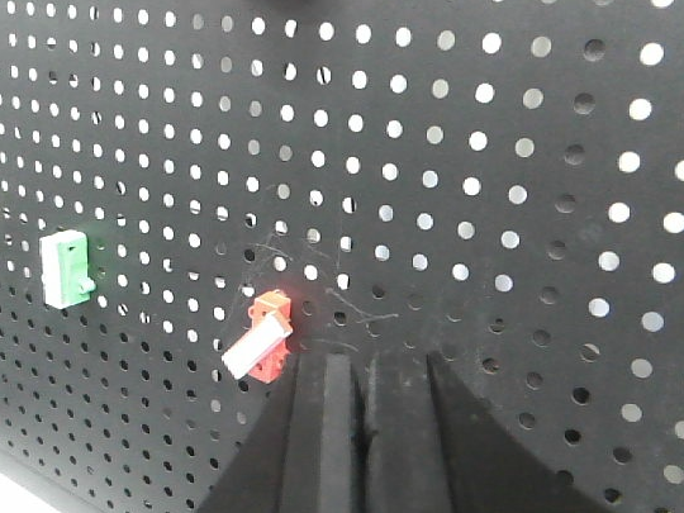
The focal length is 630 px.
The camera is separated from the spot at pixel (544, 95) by 199 millimetres.
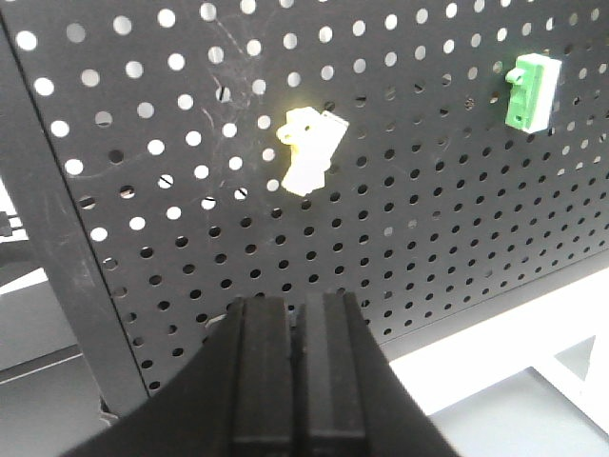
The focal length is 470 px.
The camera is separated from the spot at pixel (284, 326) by 94 millimetres.
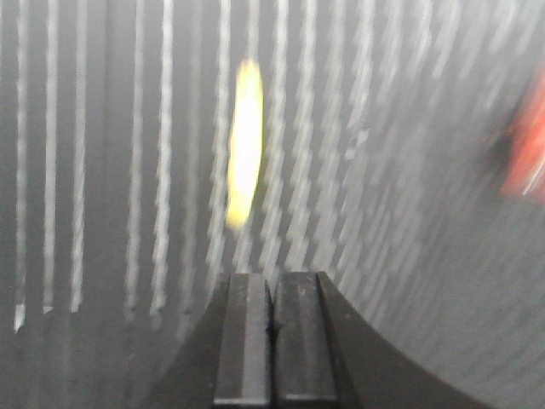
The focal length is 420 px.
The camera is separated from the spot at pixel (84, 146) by 255 millimetres.
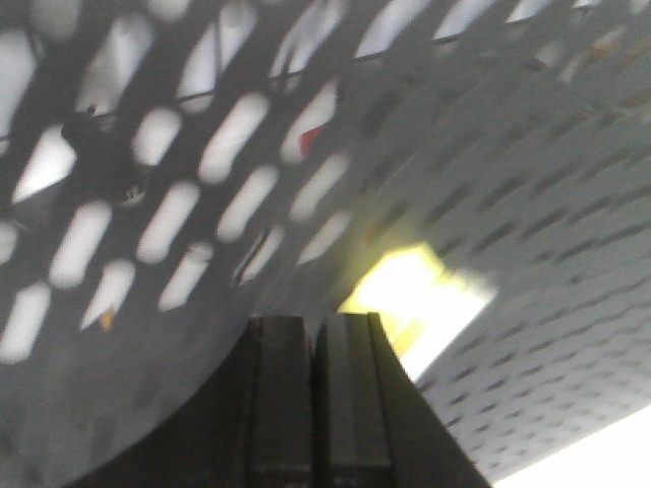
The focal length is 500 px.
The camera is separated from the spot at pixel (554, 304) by 174 millimetres.
